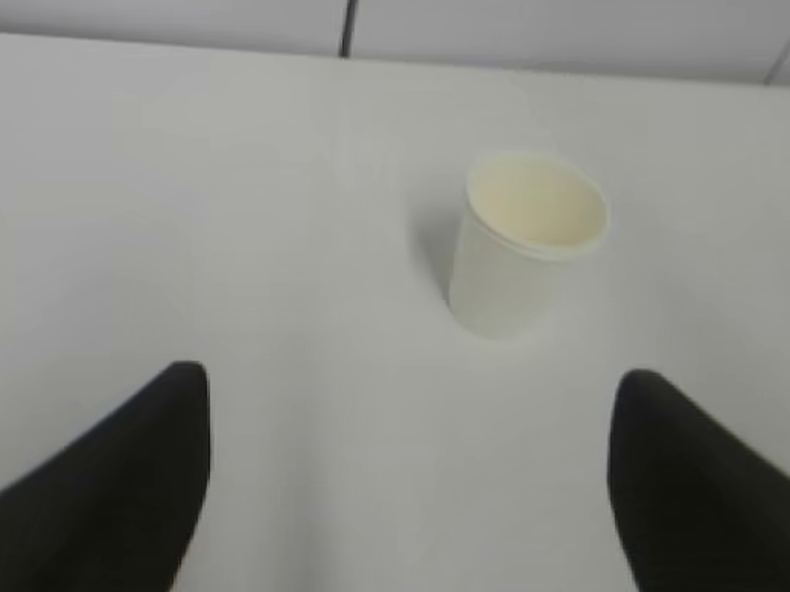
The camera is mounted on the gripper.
How far must I push the gripper forward so the fingertips line up with the small white paper cup in cm? A rough figure will do. Write numbers in words.
=> twenty-eight centimetres
I need to center on the small white paper cup. Shift left or right?
=> right
